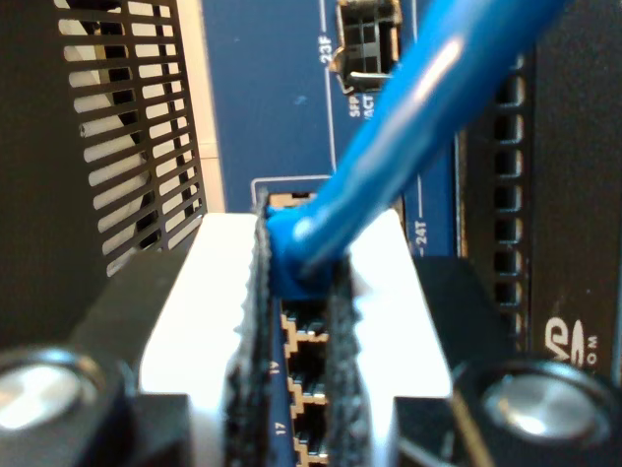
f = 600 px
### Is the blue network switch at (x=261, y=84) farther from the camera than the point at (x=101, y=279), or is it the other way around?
the point at (x=101, y=279)

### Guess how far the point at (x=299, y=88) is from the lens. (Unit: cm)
11.3 cm

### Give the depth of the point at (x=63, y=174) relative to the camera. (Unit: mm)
337 mm

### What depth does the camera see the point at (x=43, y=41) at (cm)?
31.5 cm

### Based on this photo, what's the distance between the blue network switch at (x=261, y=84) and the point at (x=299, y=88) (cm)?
0.7 cm

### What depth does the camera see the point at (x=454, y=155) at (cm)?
10.8 cm

